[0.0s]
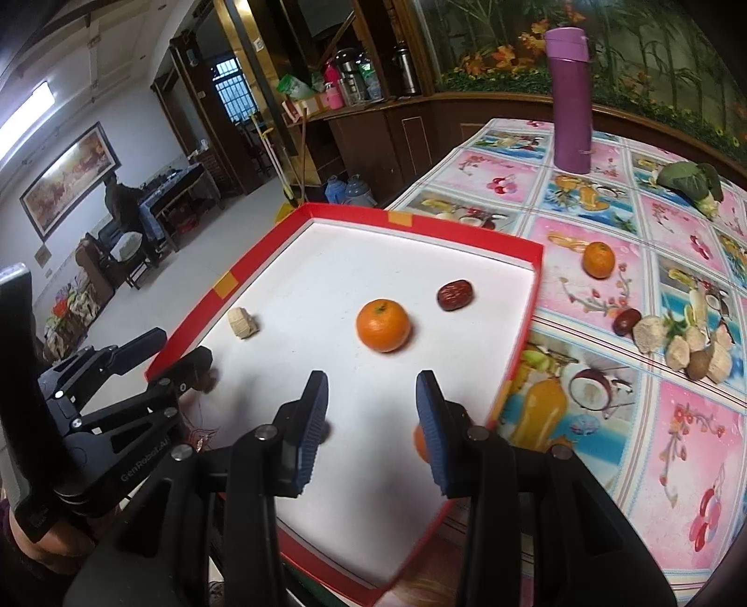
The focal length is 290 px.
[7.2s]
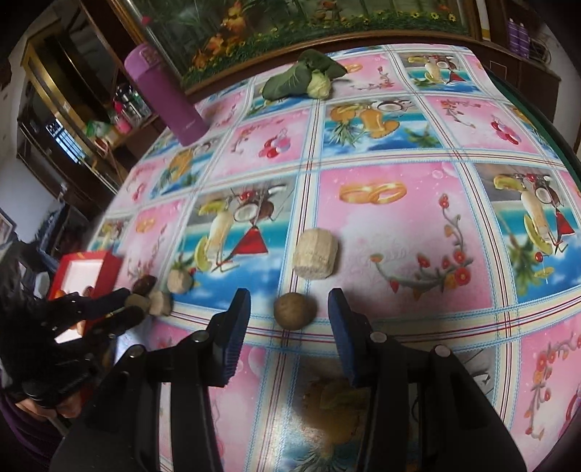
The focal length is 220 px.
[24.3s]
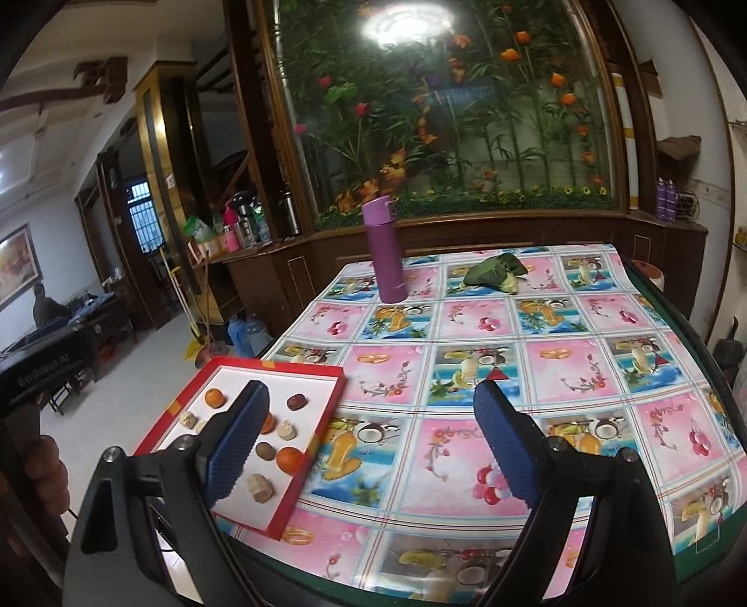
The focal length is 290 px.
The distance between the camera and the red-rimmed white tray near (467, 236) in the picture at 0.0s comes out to 23.4 cm.
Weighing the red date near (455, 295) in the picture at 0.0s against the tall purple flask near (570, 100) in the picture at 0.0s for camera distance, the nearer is the red date.
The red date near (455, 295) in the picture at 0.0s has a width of 2.0 cm.
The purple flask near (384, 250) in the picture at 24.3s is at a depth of 57.8 cm.
